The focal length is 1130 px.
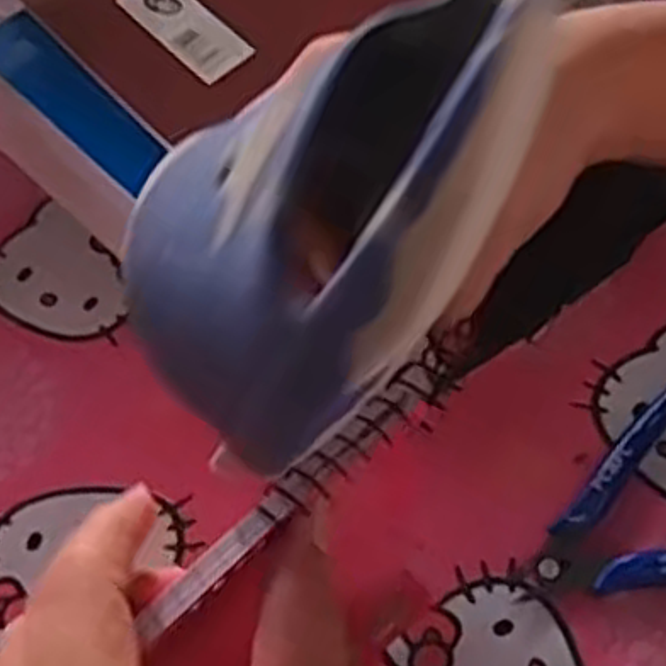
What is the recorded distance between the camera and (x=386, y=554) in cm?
45.9

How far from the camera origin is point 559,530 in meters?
0.459

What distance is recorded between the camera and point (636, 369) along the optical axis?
1.613 feet

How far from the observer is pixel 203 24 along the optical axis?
1.663ft

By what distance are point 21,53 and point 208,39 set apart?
96mm

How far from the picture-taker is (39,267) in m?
0.547

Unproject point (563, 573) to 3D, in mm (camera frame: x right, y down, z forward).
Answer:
(92, 95, 450)

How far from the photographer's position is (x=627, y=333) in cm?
49.9

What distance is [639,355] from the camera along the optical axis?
495 millimetres

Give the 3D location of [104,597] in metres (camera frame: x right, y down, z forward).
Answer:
(-0.045, 0.052, 0.227)

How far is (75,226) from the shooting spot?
555mm

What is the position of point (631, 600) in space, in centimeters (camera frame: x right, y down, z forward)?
(11.7, 10.4, 44.3)

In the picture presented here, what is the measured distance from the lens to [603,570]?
0.448 metres
